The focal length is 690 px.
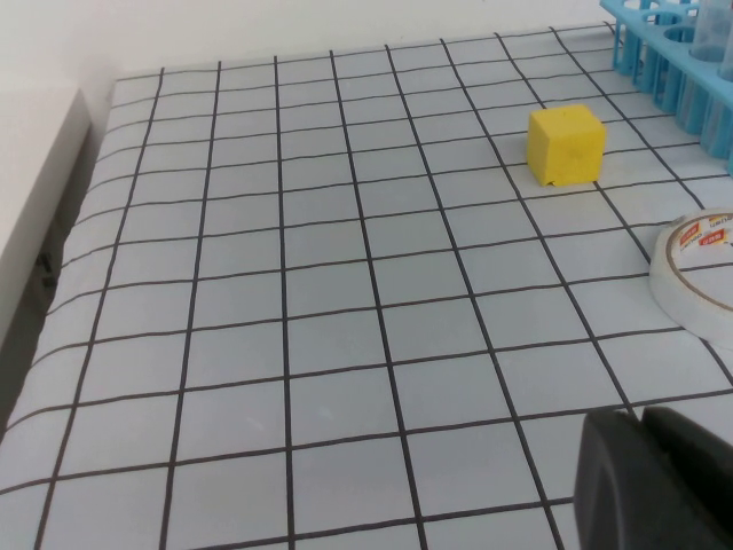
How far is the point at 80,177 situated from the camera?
675 mm

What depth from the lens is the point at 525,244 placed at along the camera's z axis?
42.2 centimetres

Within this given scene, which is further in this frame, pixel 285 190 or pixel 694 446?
pixel 285 190

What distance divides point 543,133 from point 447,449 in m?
0.23

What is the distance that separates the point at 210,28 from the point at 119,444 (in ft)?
1.51

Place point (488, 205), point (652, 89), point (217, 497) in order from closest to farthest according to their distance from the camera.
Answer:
point (217, 497)
point (488, 205)
point (652, 89)

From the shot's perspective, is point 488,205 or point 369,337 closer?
point 369,337

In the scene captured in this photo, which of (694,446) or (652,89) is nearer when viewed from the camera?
(694,446)

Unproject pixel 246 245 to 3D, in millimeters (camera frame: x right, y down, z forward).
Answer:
(-77, -24, 440)

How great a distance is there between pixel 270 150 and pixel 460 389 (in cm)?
27.8

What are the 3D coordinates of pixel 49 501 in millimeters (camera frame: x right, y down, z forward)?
(-137, 94, 302)

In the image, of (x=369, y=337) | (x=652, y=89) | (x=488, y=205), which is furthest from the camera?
(x=652, y=89)

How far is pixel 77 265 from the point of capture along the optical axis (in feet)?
1.44

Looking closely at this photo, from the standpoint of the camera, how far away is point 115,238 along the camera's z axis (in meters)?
0.46

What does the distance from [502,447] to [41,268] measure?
398mm

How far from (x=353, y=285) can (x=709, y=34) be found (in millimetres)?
294

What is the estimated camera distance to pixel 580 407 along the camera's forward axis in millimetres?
324

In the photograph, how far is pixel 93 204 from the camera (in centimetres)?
49.1

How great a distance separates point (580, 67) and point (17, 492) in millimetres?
535

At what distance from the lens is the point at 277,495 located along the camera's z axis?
0.30 meters

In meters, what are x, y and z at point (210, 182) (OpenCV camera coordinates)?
(-0.114, -0.072, 0.503)

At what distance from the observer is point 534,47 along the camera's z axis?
2.140ft

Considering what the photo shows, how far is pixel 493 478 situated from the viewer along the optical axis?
297mm
